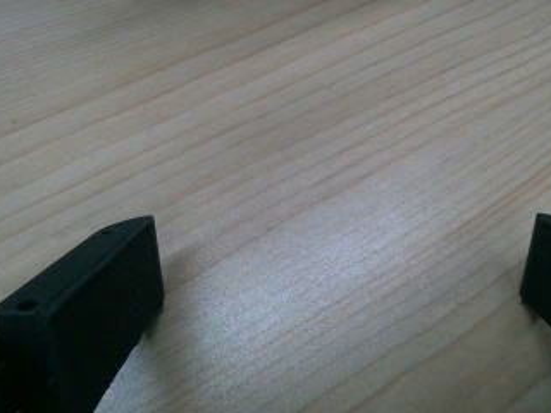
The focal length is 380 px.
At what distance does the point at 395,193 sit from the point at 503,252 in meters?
0.042

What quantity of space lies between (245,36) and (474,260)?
0.140 meters

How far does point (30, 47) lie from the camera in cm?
18.6

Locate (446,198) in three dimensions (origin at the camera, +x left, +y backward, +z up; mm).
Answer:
(-63, -133, 3)

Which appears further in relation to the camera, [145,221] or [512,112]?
[512,112]

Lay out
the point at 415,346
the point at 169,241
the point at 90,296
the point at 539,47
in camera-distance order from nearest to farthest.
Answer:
the point at 90,296 → the point at 415,346 → the point at 169,241 → the point at 539,47

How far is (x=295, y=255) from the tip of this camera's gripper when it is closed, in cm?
2.1

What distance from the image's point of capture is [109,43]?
18.3 cm

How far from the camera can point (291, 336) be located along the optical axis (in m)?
0.116

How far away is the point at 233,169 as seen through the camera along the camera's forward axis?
0.477ft

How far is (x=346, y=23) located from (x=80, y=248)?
0.159m

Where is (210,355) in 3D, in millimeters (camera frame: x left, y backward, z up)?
(20, -115, -45)

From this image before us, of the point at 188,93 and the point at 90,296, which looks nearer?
the point at 90,296

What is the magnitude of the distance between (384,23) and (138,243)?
15.8 cm

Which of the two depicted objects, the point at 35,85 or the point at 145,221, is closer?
the point at 145,221

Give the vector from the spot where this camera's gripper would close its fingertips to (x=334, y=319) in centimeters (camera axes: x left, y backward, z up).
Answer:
(-0.1, -0.5, -2.8)

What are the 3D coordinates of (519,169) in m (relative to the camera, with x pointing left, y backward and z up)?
(-0.093, -0.136, 0.014)

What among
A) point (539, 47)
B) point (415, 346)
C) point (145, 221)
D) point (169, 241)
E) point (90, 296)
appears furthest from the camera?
point (539, 47)

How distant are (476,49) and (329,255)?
0.123 m

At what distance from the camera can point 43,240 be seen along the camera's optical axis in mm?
138

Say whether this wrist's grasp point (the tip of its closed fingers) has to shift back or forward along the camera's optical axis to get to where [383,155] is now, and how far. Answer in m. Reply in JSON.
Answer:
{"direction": "forward", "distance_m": 0.031}

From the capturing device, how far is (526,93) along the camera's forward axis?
6.00 inches

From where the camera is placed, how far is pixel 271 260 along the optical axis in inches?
5.03

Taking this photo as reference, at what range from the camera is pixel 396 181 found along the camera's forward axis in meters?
0.138

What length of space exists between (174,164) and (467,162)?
0.113 metres

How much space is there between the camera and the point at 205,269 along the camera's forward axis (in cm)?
12.8

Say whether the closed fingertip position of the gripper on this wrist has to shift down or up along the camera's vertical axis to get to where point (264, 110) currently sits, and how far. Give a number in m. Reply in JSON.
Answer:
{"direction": "up", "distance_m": 0.048}
